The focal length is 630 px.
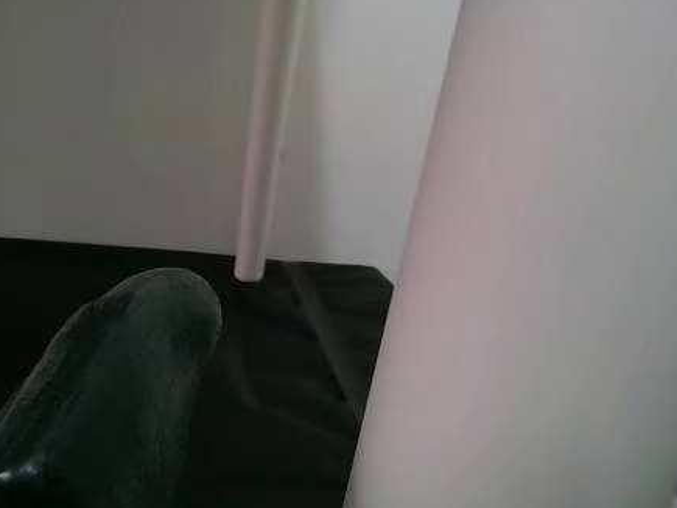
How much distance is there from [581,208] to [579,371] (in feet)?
0.05

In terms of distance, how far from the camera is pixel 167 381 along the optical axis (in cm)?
7.2

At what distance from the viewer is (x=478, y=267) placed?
0.07 metres

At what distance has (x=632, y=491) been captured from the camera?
6.9 centimetres

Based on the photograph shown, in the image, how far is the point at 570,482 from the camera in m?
0.07

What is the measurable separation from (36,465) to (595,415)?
0.05 metres

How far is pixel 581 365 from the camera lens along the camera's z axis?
6.1 cm

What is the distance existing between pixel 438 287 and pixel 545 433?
0.060 feet

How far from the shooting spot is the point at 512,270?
6.2 centimetres

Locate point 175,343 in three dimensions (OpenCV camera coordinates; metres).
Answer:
(-0.020, 0.011, 0.077)

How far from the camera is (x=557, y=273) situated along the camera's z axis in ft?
0.20

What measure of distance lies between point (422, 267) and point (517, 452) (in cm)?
2.2

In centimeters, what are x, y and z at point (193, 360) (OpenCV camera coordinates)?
(-1.7, 1.3, 7.7)

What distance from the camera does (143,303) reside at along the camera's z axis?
3.20 inches

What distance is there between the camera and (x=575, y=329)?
0.198 feet

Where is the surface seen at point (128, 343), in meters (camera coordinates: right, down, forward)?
(-0.024, 0.010, 0.074)

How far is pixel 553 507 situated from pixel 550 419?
0.01 m
